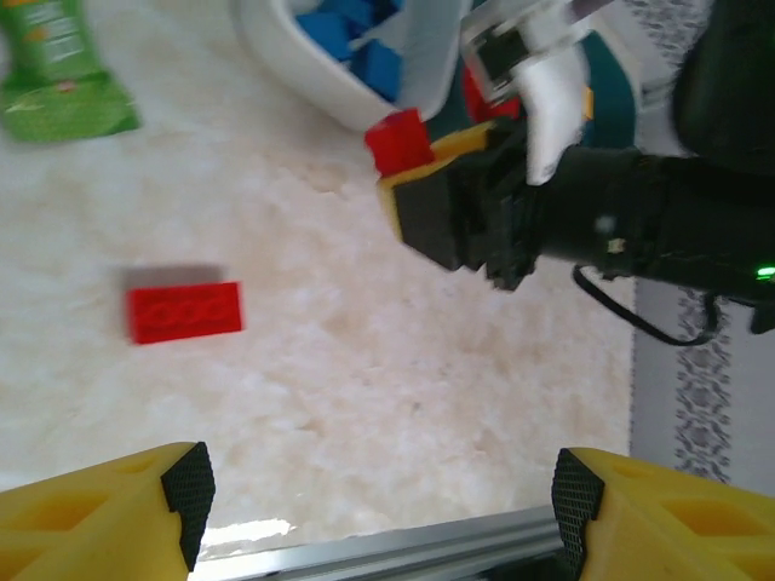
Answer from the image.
Prompt: How far does the hand have to reach forward to get level with the white container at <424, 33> (cm)?
Response: 40.4 cm

Prompt: How far is the small green packet beyond where the jaws currently end, along the gripper axis (cm)?
Response: 20.0 cm

Prompt: Straight-line distance, gripper fingertips to the stray blue lego at <375, 65> (cm)?
Response: 34.7 cm

Prompt: Compared with the jaws, is the white container on the left or the right?
Response: Right

Prompt: how far to strafe and how far to raise or lower to aim at the small green packet
(Unit: cm)
Response: Left by 17.1 cm, up by 5.7 cm

Prompt: If I want the jaws centered on the white container vertically in the wrist view, how far up or down do I go (cm)?
Response: Up by 9.6 cm

